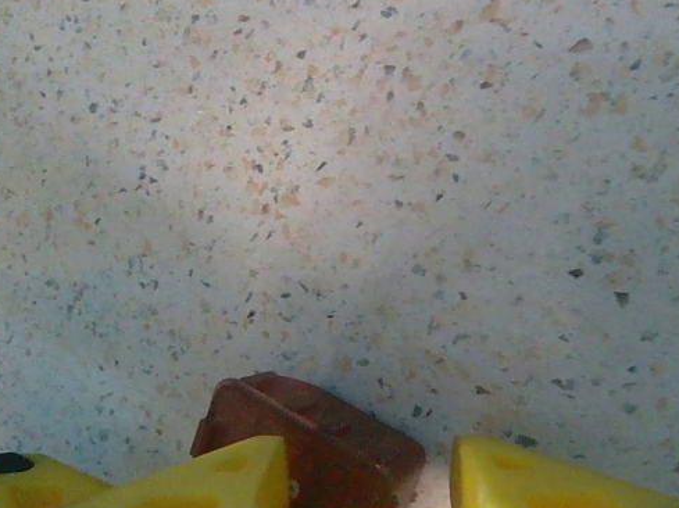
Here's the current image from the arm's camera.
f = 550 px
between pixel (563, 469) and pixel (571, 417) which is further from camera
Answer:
Pixel (571, 417) is further away.
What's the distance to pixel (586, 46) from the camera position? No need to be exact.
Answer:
About 0.09m.
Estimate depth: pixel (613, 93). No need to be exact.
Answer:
Its depth is about 0.09m.
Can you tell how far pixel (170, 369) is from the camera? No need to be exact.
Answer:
I'd estimate 0.14m.
